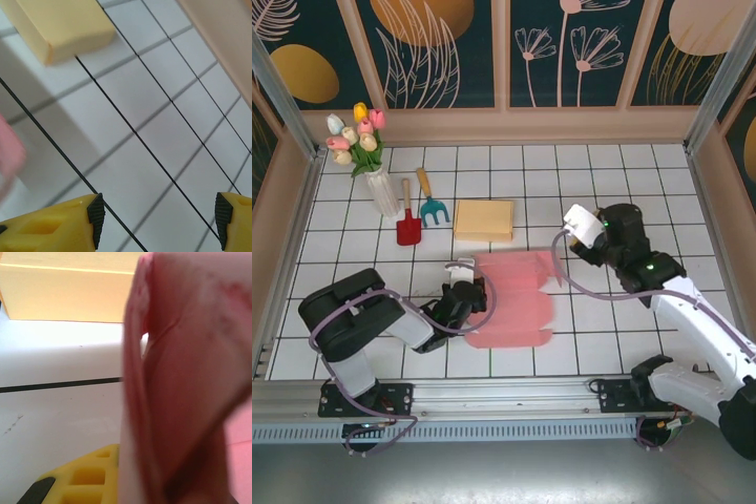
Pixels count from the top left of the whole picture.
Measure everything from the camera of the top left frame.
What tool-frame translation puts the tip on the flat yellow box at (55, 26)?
Left 12.3 centimetres; up 7.2 centimetres; forward 21.0 centimetres
